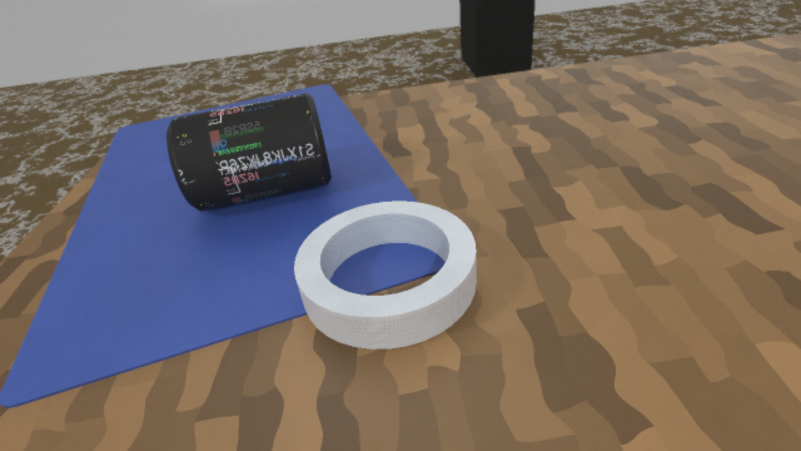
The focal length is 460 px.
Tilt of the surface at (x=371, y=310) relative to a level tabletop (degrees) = 1
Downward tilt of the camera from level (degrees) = 35
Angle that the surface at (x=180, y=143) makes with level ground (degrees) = 41
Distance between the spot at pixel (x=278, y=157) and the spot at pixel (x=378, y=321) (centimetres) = 16.8
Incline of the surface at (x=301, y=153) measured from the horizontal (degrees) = 79
